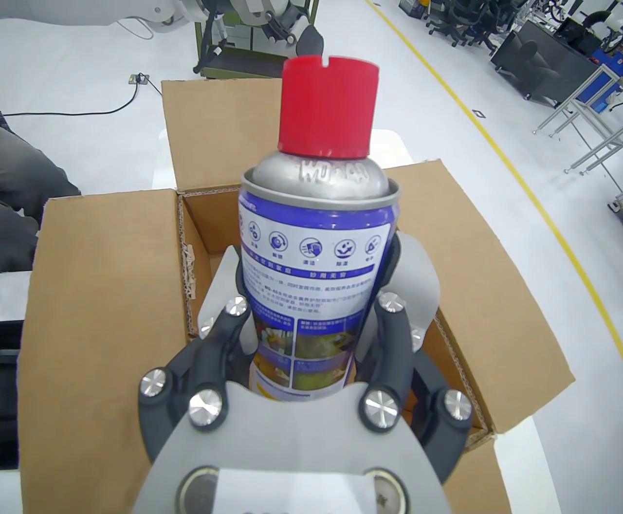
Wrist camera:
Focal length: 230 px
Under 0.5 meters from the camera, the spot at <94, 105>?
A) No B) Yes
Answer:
A
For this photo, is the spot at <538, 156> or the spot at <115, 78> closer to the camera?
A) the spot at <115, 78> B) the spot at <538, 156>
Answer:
A
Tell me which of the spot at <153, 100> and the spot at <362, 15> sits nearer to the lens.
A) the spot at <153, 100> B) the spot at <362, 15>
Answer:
A
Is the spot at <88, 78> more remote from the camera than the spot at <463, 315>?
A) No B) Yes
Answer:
B
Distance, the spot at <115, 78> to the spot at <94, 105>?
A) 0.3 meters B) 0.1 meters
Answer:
A
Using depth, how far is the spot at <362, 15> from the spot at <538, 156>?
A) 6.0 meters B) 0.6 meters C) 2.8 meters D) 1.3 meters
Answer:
C
